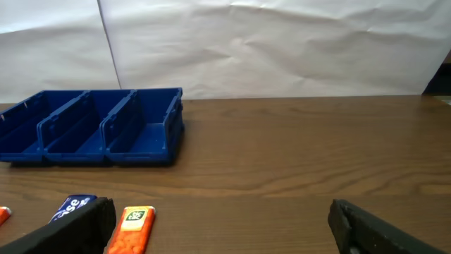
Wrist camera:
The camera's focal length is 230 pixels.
I want to touch the orange box at [130, 238]. How should I move, in my own frame? Report lengths in centimetres. Reply in plain English. Answer: To get to the orange box at [130, 238]: 10.4cm left, 14.9cm down and 8.8cm forward.
